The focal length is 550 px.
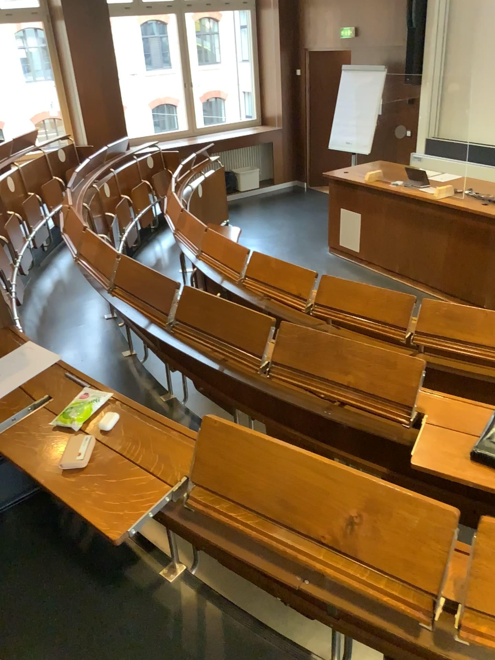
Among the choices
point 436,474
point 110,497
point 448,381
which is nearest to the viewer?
point 110,497

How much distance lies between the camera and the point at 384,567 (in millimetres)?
1028

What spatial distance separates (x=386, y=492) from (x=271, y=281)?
2219mm

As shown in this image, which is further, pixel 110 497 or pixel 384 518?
pixel 110 497

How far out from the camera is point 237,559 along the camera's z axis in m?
1.29

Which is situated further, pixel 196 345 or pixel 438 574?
pixel 196 345

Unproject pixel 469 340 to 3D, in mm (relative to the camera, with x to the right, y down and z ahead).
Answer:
(992, 78, 2449)

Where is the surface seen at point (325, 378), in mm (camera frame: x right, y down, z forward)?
(281, 201, 1968)

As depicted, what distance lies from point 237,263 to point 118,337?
1161 mm

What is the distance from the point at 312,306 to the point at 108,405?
1594mm

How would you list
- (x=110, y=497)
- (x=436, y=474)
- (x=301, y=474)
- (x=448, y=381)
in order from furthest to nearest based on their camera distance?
(x=448, y=381) > (x=436, y=474) > (x=110, y=497) > (x=301, y=474)

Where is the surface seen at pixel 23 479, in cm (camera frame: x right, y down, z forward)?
(-97, 68, 240)

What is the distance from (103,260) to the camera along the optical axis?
3.03 meters

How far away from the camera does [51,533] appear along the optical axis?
85.2 inches

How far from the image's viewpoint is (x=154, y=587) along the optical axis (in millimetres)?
1923

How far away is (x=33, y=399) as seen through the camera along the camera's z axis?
64.9 inches

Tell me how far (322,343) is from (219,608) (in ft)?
3.16

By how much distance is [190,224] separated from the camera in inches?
160

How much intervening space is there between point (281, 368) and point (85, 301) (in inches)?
117

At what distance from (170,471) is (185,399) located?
2.04 meters

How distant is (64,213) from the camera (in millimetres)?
4031

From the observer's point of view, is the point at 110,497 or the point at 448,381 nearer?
the point at 110,497

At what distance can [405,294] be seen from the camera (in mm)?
2682
